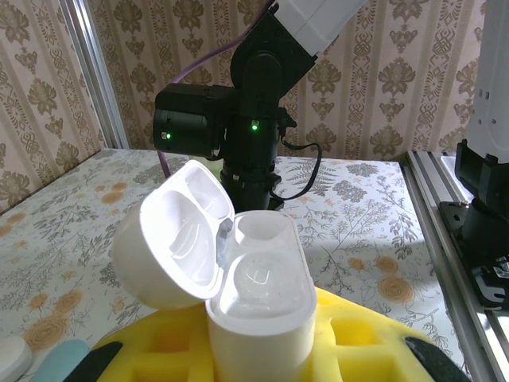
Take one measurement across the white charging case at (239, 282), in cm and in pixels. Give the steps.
Real size ≈ 4.2 cm
Edges: (148, 195), (310, 350)
Size in the image = √((310 - 148)² + (350 - 195)²) = 224 px
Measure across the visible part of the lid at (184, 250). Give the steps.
Real size ≈ 2.3 cm
Edges: (143, 201), (218, 290)
Size in the image = √((218 - 143)² + (290 - 201)²) = 116 px
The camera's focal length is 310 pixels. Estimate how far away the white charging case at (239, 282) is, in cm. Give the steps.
Distance = focal length × real size / size in the image = 310 × 4.2 / 224 = 5.8 cm
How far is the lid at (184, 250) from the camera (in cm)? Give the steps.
Distance = focal length × real size / size in the image = 310 × 2.3 / 116 = 6.1 cm
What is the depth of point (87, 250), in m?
0.46
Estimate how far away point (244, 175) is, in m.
0.32
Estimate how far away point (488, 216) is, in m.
0.37
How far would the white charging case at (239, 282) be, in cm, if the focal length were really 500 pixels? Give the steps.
Distance = focal length × real size / size in the image = 500 × 4.2 / 224 = 9.4 cm
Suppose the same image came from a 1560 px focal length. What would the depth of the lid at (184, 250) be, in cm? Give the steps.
Distance = focal length × real size / size in the image = 1560 × 2.3 / 116 = 30.9 cm
